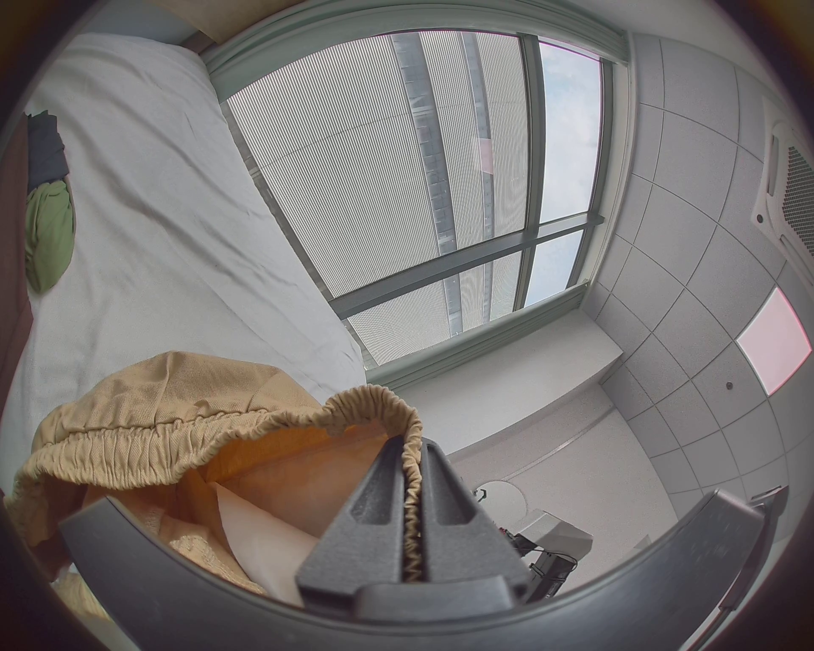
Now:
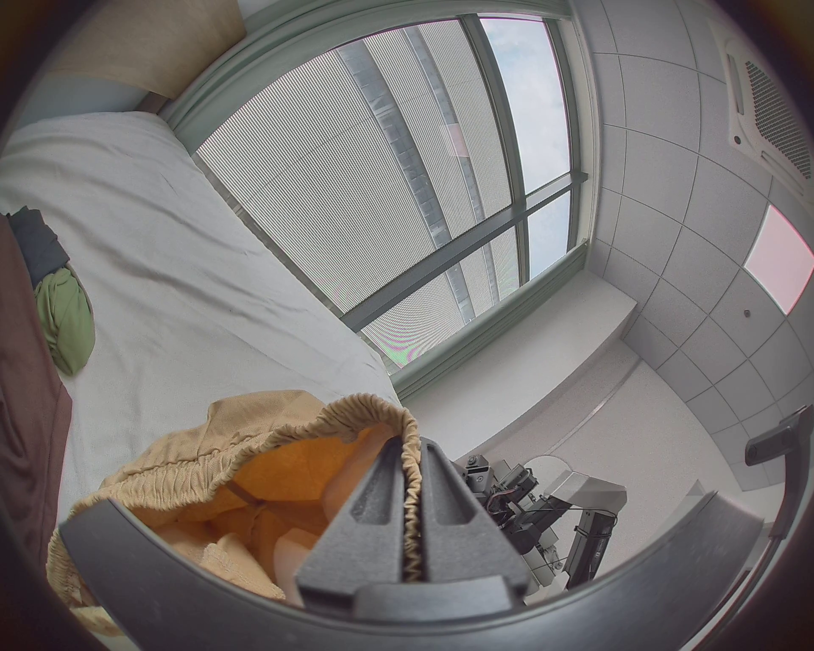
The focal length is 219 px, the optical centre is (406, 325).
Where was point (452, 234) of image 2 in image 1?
[458, 245]
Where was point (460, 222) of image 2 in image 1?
[469, 236]
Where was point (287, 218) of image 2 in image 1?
[299, 190]
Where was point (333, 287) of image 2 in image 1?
[328, 269]
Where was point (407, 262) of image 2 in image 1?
[408, 263]
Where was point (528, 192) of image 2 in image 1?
[542, 222]
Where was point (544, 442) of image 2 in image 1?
[504, 468]
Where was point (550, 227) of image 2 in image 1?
[556, 261]
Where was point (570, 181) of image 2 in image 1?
[586, 221]
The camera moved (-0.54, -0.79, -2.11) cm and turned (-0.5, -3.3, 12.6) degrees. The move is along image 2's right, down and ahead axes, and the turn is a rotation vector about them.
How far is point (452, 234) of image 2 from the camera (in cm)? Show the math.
Match in image 1: (458, 245)
Lens distortion: small
Without the rotation = (458, 245) rotated by (0.5, 3.3, -12.6) degrees = (452, 231)
Parallax in y = 231 - 234 = -3 px, too small to triangulate
Depth by eye ≈ 153.7 cm
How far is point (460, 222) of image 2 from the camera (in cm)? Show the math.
Match in image 1: (469, 236)
Lens distortion: small
Without the rotation = (469, 236) rotated by (0.5, 3.3, -12.6) degrees = (461, 219)
Parallax in y = 219 - 222 = -3 px, too small to triangulate
Depth by eye ≈ 149.6 cm
